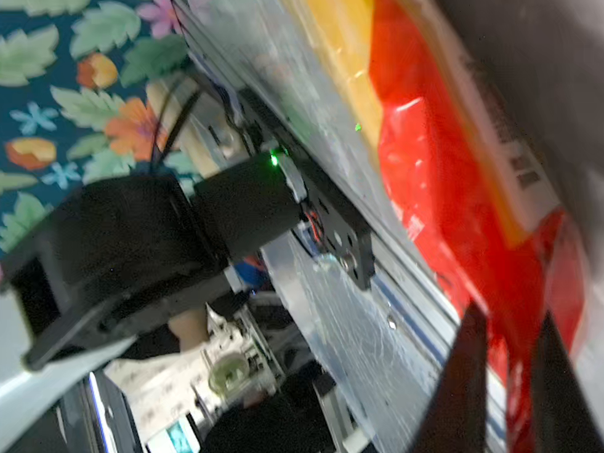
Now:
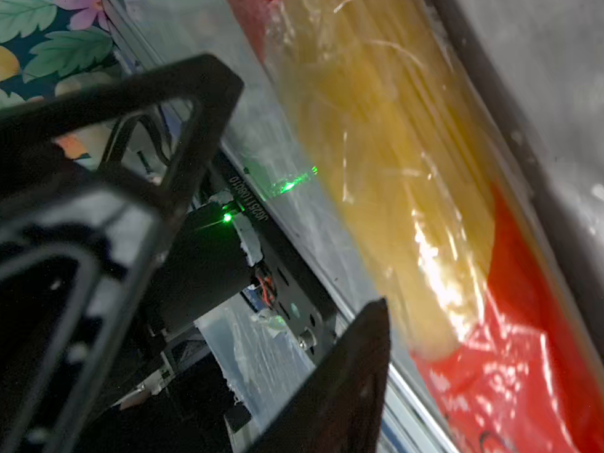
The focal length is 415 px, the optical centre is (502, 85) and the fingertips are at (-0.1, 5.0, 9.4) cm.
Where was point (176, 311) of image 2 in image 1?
[236, 240]
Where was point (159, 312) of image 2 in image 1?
[219, 234]
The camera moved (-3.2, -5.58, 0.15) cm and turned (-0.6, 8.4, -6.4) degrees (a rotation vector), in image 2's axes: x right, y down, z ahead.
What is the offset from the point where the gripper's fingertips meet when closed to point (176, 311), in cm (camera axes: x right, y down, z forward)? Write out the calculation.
In image 1: (236, 240)
Lens distortion: small
With the camera's turn undone = (236, 240) rotated by (0.6, -8.4, 6.4) degrees = (124, 216)
Disparity in y = 216 - 311 = -95 px
Pixels from centre = 216 - 85 = 131 px
Depth = (focal length * move down - pixels from centre * move ahead) / disparity = (415 * (-5.58) - 131 * 0.15) / (-95) = (-2315.7 - 19.65) / (-95) = -2335.35 / (-95) = 24.6 cm
Right of the camera ≈ -19.6 cm
Down from the camera ≈ 12.6 cm
From the fingertips = (right, down, depth) - fingertips = (-19.6, 12.6, 24.6) - (-0.1, 5.0, 9.4) = (-19.5, 7.6, 15.2) cm
Would the fingertips close on that exact spot? no
